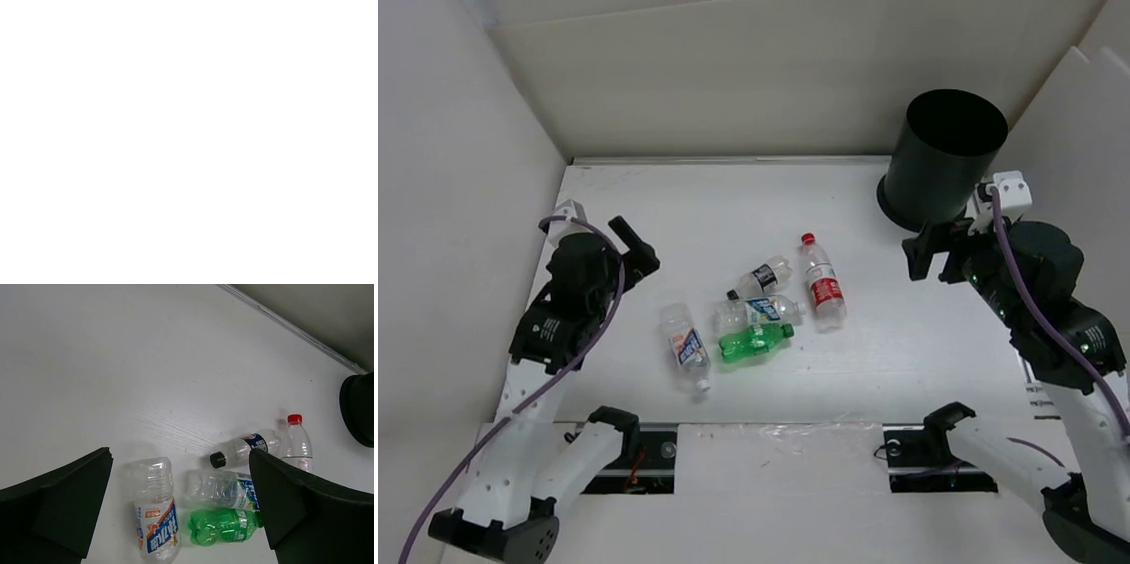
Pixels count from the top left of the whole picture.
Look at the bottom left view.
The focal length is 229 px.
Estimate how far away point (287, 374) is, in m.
0.602
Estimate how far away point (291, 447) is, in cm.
51.0
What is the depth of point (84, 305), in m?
0.426
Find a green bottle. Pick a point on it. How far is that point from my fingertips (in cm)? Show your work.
Where the fingertips would meet: pixel (179, 452), depth ≈ 14.9 cm
Green bottle: pixel (225, 525), depth ≈ 39.5 cm
Ahead = object depth - fingertip depth = 39.5 - 14.9 = 24.6 cm
Right of the fingertips ≈ 6.9 cm
Down from the fingertips ≈ 15.5 cm
Total distance = √(ahead² + right² + down²) = √(24.6² + 6.9² + 15.5²) = 29.9 cm
